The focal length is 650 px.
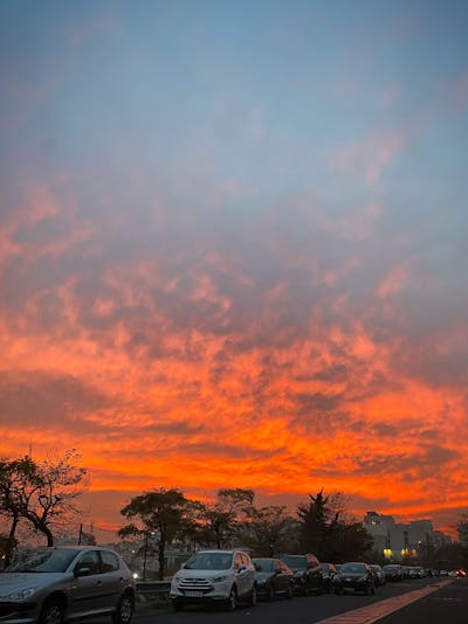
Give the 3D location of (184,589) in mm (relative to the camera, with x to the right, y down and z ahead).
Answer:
(-1439, 8051, 18480)

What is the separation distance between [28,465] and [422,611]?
1105 inches

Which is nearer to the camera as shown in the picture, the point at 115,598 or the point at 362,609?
the point at 115,598

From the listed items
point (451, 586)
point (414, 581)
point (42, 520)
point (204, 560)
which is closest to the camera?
point (204, 560)

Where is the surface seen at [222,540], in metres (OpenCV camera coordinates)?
(-1.21, 25.08, 70.01)

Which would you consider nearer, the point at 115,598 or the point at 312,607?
the point at 115,598

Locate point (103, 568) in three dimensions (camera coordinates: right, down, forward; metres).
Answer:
(-2.69, 5.31, 13.22)

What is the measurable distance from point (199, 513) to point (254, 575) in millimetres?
49900

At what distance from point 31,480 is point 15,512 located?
2062mm

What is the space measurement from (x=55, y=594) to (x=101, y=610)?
5.58 feet

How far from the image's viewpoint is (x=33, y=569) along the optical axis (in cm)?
1212

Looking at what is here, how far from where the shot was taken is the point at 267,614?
1806 centimetres

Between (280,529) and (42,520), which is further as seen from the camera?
(280,529)

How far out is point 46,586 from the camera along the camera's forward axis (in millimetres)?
11087

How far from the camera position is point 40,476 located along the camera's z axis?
4111 centimetres

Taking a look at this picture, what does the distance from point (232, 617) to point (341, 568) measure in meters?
19.0

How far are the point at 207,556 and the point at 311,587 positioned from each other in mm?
12846

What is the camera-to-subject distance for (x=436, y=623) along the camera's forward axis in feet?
51.1

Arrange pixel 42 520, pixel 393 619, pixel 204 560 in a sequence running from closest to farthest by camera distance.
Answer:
pixel 393 619 < pixel 204 560 < pixel 42 520

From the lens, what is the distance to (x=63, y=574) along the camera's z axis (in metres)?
11.7

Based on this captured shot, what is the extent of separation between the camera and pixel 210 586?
18.4 metres

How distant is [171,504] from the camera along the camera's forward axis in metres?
62.4

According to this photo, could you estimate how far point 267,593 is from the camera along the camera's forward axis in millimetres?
23843
